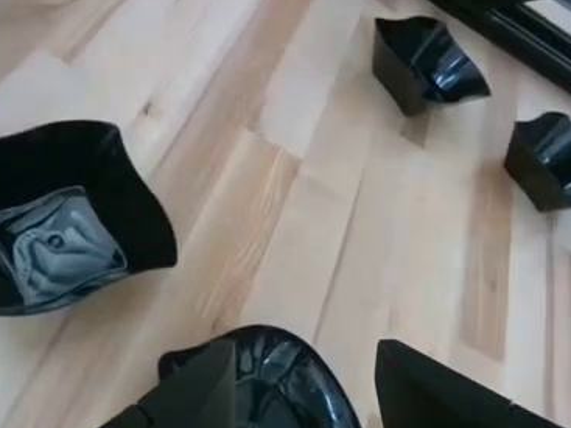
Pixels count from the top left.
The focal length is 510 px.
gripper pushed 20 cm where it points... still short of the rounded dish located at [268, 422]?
no
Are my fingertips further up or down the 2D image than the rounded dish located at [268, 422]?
up
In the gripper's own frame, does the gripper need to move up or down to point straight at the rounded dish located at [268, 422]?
down
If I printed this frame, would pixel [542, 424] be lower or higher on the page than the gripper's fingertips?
lower
